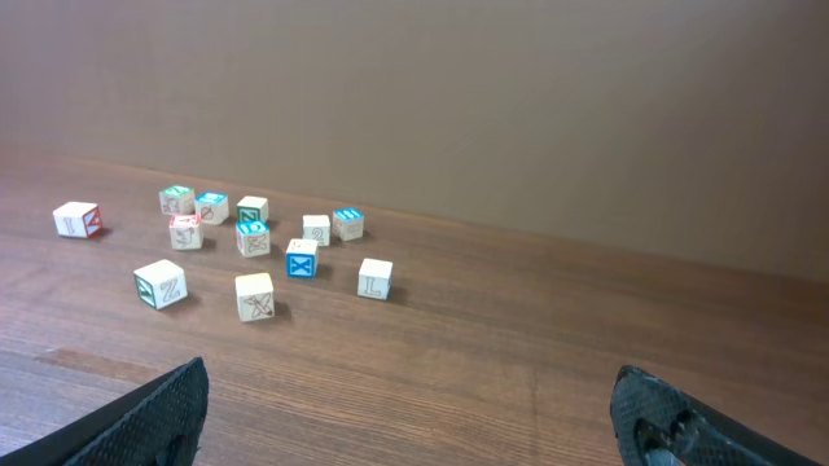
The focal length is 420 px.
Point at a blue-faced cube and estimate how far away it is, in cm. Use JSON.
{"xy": [301, 253], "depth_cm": 44.1}
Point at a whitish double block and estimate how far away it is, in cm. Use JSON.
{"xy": [159, 277], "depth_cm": 37.1}
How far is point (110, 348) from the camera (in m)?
0.33
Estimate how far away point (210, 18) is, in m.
0.57
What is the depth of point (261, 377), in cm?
32.1
